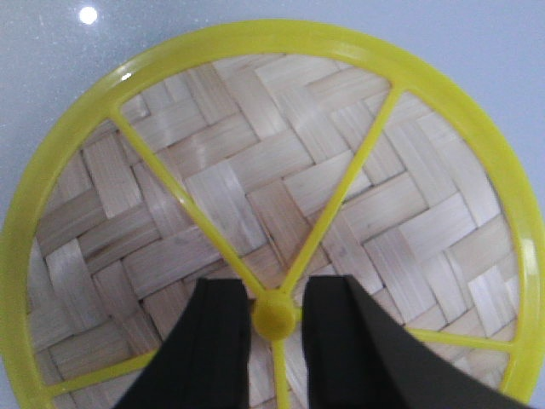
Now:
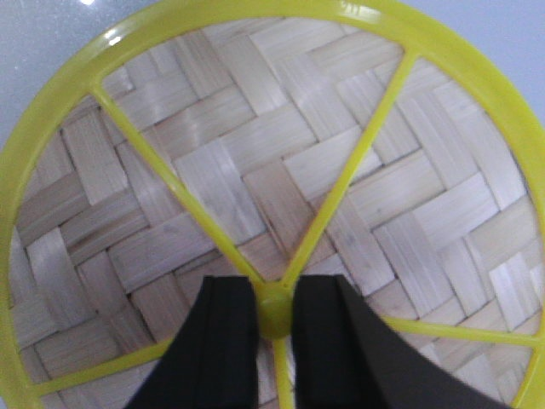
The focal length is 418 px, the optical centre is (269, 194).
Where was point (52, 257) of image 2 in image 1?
[70, 266]
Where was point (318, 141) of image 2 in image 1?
[314, 163]
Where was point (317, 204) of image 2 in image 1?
[313, 220]
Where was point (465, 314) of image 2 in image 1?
[446, 321]
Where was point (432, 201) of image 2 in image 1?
[416, 218]
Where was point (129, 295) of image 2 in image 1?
[140, 301]
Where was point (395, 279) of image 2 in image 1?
[383, 288]
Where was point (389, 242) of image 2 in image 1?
[378, 254]
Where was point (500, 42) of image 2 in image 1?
[477, 77]
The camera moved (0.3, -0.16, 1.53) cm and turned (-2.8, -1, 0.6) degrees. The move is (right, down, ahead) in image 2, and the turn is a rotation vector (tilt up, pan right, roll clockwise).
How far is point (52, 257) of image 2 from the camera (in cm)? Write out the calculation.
In image 1: (70, 266)
Lens distortion: small
With the camera's turn undone = (70, 266) rotated by (2.8, 1, -0.6) degrees = (81, 247)
Disparity in x = 81 − 52 = 29 px
Pixels from centre = 81 − 269 = -188 px
Depth = (focal length × move right − pixels from centre × move ahead) / disparity = (418 × 0.3 − (-188) × 1.53) / 29 = (125.4 − (-287.64)) / 29 = 413.04 / 29 = 14.2 cm
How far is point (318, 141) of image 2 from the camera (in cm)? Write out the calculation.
In image 1: (314, 163)
Lens distortion: small
With the camera's turn undone = (314, 163) rotated by (2.8, 1, -0.6) degrees = (321, 142)
Disparity in x = 321 − 318 = 3 px, too small to triangulate
Depth by eye ≈ 13.8 cm
